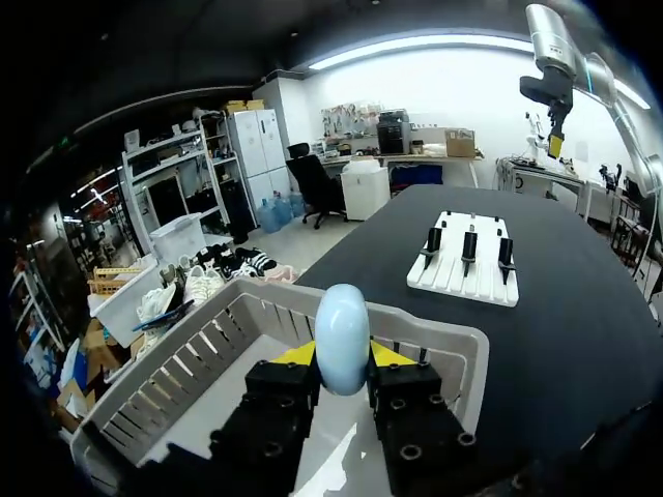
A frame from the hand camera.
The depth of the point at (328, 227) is 271.4 cm.
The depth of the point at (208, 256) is 92.0 cm.
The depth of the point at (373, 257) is 37.1 cm.
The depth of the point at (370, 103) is 276.0 cm.
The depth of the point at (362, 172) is 224.6 cm.
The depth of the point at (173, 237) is 91.4 cm.
